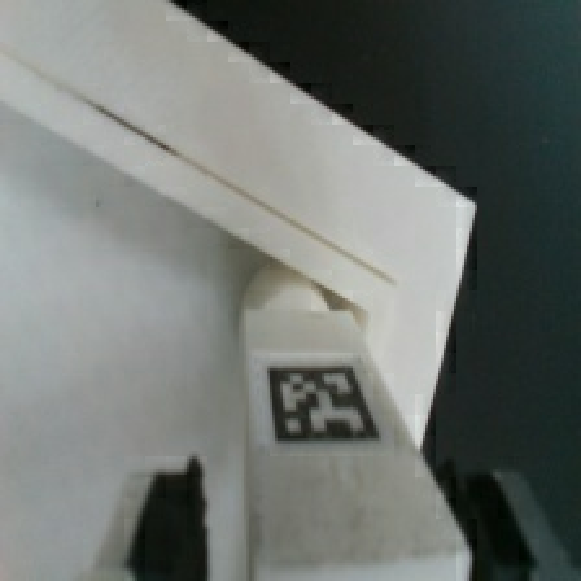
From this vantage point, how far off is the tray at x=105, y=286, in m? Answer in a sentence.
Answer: Along the camera's viewing axis, the tray at x=105, y=286 is 0.140 m out.
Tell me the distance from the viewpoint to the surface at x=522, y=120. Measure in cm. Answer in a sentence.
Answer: The surface at x=522, y=120 sits 15.6 cm from the camera.
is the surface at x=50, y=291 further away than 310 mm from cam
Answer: No.
